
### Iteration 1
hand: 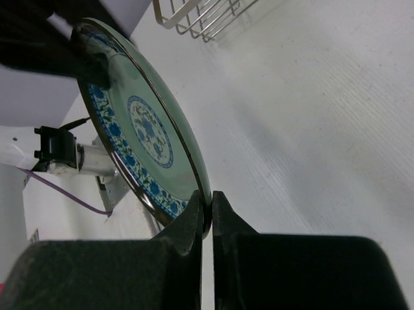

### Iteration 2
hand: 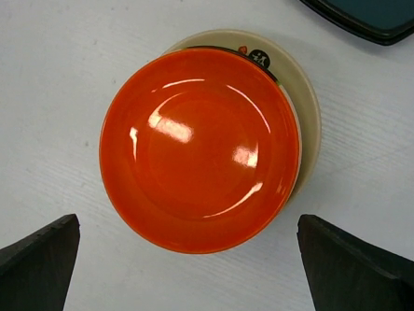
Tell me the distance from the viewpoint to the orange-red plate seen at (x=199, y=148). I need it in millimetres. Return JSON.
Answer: {"estimate_mm": 265}
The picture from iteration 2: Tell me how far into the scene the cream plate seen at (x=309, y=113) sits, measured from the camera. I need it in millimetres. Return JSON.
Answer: {"estimate_mm": 257}
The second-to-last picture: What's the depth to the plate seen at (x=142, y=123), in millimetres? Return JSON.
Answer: {"estimate_mm": 186}
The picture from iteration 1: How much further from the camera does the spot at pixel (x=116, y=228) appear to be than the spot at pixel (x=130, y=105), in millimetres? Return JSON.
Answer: {"estimate_mm": 356}
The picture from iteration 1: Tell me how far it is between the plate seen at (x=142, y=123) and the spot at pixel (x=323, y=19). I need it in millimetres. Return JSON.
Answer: {"estimate_mm": 279}
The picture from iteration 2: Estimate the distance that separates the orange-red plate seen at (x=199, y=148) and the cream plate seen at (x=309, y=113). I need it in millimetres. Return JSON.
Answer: {"estimate_mm": 81}
